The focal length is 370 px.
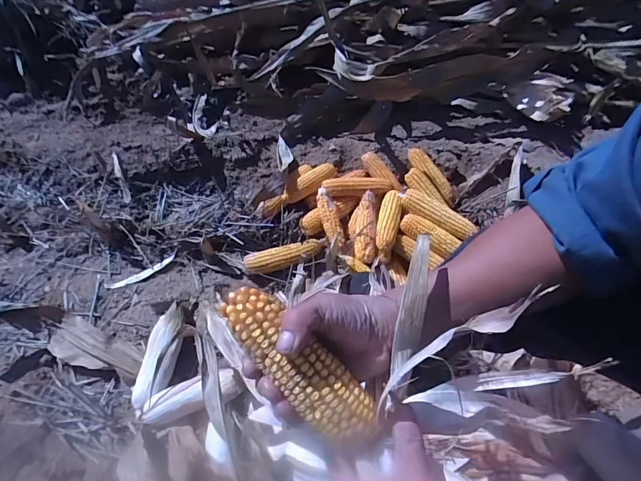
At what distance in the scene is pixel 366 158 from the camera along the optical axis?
3.114ft

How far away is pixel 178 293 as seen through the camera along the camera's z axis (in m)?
0.882

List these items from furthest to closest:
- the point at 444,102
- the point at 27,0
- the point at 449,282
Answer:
the point at 27,0 → the point at 444,102 → the point at 449,282

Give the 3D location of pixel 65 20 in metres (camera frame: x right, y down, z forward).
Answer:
(-0.865, -0.752, 1.310)

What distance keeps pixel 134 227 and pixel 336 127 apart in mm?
651

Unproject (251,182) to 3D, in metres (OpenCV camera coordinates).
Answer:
(-0.191, -0.164, 1.047)

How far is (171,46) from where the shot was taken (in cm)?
115.7

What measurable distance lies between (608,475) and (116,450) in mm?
800

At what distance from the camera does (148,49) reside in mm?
1163

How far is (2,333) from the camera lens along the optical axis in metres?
0.870

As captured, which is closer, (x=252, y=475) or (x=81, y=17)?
(x=252, y=475)

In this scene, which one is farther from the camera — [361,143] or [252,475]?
[361,143]

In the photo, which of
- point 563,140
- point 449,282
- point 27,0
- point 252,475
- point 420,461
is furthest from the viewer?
point 27,0

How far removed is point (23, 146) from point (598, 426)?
159.2 cm

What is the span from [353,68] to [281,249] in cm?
44.5

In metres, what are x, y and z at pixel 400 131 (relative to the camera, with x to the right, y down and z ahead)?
(0.235, -0.318, 1.065)

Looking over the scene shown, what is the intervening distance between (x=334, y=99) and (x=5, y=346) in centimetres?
100.3

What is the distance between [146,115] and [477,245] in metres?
1.222

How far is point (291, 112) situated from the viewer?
3.552 ft

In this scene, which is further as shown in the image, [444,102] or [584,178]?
[444,102]

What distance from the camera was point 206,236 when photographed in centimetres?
92.5

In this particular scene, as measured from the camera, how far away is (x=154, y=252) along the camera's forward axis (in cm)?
96.8

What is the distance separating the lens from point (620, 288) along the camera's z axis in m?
0.289
